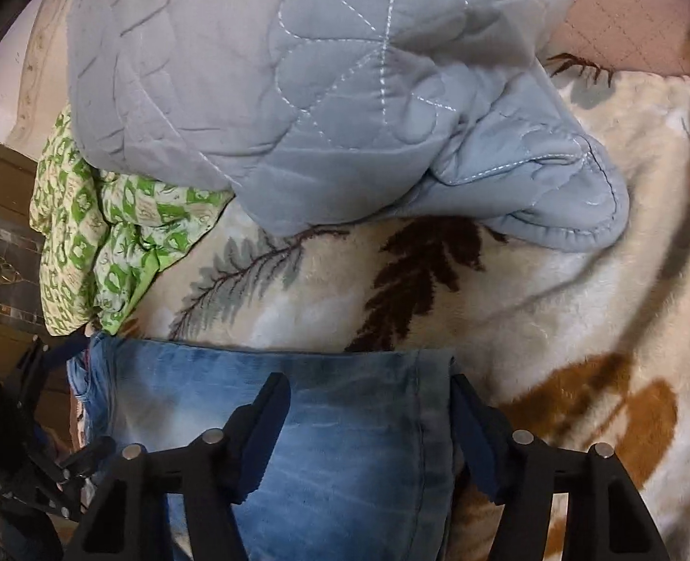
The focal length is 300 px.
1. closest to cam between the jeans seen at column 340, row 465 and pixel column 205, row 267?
the jeans seen at column 340, row 465
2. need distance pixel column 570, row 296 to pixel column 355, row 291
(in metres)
about 0.104 m
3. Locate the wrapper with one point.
no wrapper in this image
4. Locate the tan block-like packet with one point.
not in this picture
